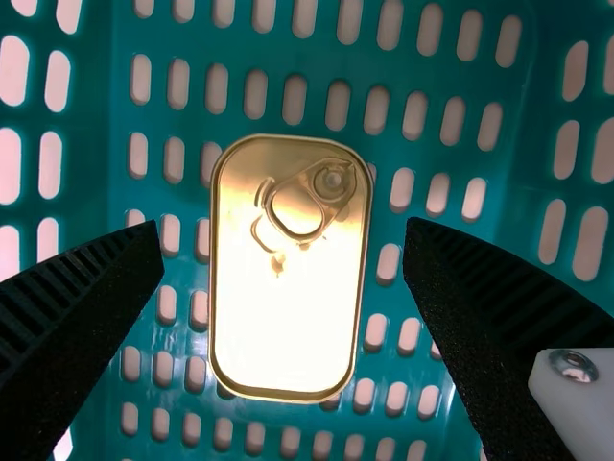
The camera is separated from the can at (291, 196) by 0.13 metres.
The actual length of the can at (291, 196) is close to 0.10 metres.
Width-wise, the can at (291, 196) comes in at 0.06 metres.
